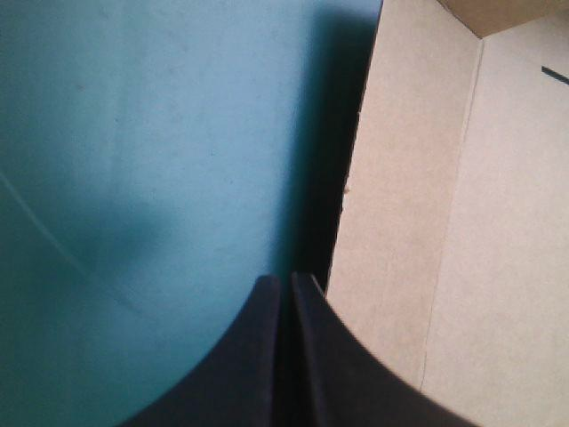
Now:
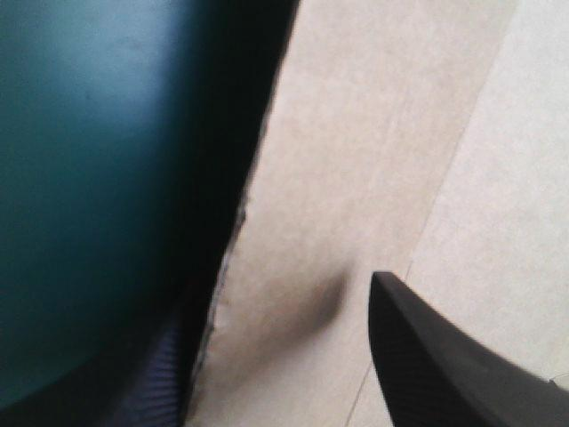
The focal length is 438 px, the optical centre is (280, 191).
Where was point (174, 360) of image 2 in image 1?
on the gripper
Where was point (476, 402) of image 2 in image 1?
on the gripper
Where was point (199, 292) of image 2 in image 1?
on the gripper
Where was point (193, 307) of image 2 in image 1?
on the gripper
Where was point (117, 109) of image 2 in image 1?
[267, 271]
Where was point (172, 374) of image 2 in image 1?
on the gripper
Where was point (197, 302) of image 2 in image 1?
on the gripper
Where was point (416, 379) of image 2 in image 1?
on the gripper
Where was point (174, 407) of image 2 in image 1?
on the gripper
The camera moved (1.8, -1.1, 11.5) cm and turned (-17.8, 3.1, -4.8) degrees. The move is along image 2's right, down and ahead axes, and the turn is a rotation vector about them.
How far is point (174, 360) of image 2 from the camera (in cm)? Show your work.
In image 1: it moves with the camera, so can't triangulate
Depth by eye ≈ 9.3 cm
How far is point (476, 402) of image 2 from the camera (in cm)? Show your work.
In image 1: it moves with the camera, so can't triangulate
Depth by eye ≈ 6.3 cm
